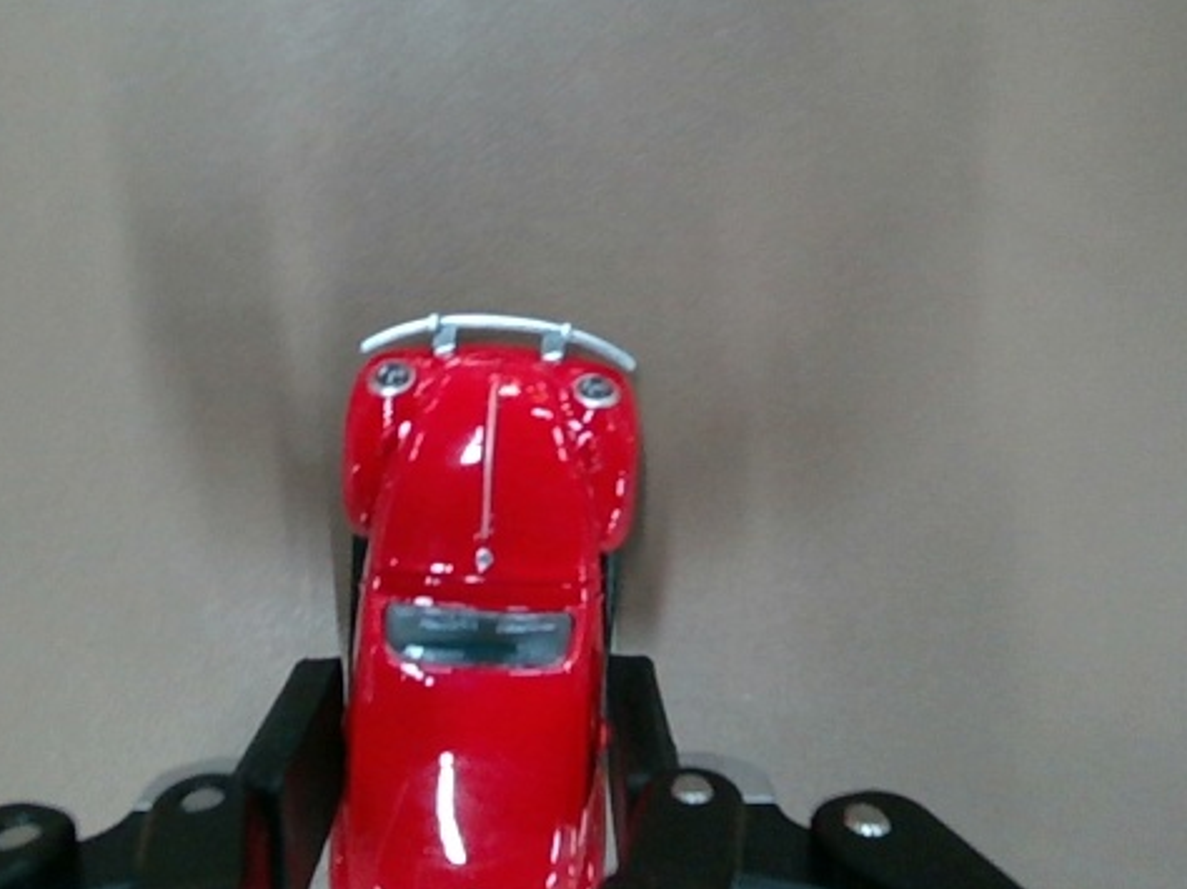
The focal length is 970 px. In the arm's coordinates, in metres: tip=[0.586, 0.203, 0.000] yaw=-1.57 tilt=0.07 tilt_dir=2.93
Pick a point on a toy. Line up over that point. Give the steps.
Toy: at (477, 659)
Where the gripper would land: (472, 710)
Gap right in the image: about 0.003 m
Gap up in the image: about 0.022 m
Image right, in the arm's axes = (cos(yaw), sin(yaw)) = (cos(-1.57), sin(-1.57)) = (0.001, -1.000)
Image up, in the arm's axes = (-sin(yaw), cos(yaw)) = (1.000, 0.001)
Move = gap right * image right + gap up * image up = 0.003 * (0.001, -1.000) + 0.022 * (1.000, 0.001) = (0.022, -0.003) m
Goal = tip + move = (0.586, 0.203) + (0.022, -0.003) = (0.608, 0.200) m
Distance to move = sqrt(0.022^2 + (-0.003)^2) = 0.022 m
Lined up before moving (within 0.02 m)? 0.022 >= 0.02, so no
